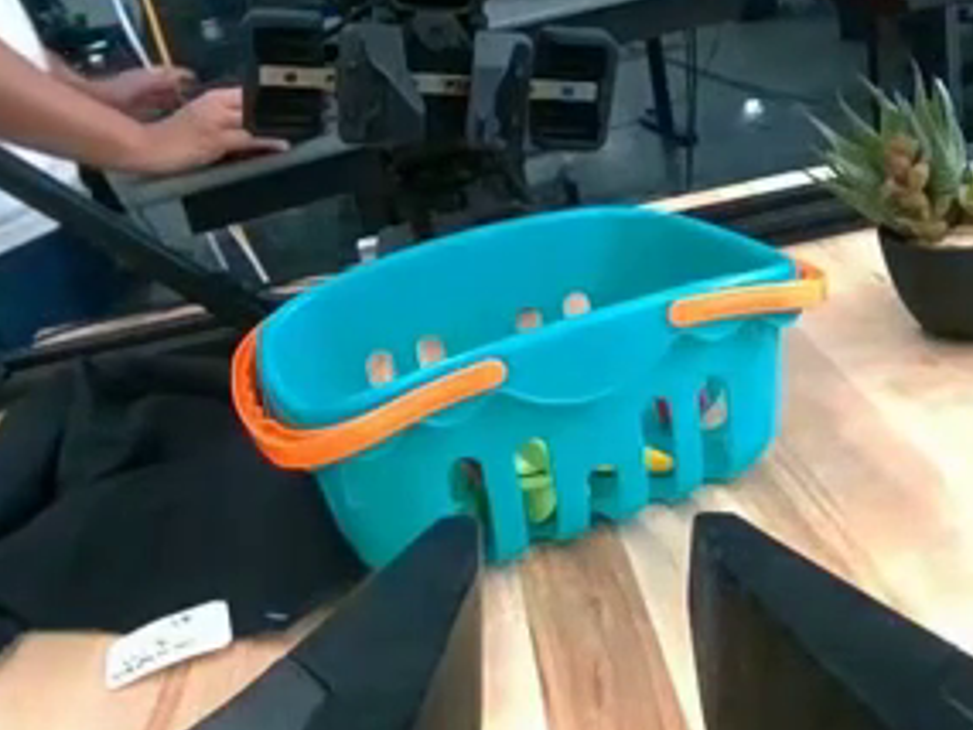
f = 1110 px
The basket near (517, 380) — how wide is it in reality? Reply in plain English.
21.7 centimetres
